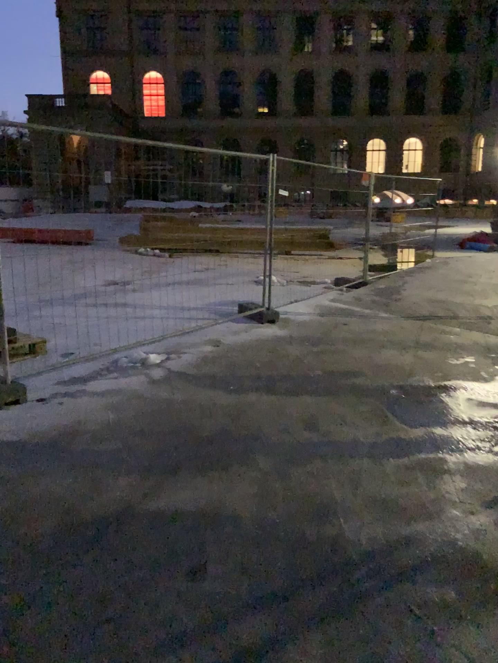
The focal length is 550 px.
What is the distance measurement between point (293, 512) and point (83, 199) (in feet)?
9.54

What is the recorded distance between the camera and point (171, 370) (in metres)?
4.75

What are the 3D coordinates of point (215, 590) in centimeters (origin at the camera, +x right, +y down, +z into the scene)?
(-13, 104, 215)

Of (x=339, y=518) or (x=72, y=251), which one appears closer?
(x=339, y=518)

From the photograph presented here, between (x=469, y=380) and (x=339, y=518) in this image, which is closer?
(x=339, y=518)

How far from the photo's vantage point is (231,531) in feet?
8.32

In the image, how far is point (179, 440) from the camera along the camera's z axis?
11.4 feet

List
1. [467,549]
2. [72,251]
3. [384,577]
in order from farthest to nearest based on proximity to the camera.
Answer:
[72,251] → [467,549] → [384,577]

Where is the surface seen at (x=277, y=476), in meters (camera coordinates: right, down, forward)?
(0.16, 0.84, 3.05)

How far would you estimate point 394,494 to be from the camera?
2902 mm

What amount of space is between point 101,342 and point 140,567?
2.77 m

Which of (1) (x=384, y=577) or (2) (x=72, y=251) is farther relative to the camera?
(2) (x=72, y=251)

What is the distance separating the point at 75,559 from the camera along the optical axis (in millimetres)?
2295

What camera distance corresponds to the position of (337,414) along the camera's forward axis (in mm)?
3969

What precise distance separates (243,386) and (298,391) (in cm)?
44

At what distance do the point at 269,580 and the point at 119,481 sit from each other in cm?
107

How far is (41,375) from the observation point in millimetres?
4348

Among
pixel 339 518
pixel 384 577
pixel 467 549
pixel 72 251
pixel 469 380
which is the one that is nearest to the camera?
pixel 384 577

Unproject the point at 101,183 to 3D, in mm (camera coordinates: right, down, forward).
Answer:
(-1180, -1130, 4434)

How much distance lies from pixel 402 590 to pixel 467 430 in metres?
1.80

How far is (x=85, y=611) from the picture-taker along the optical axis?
202 cm

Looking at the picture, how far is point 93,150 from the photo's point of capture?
4312mm

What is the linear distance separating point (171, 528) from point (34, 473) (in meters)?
0.94
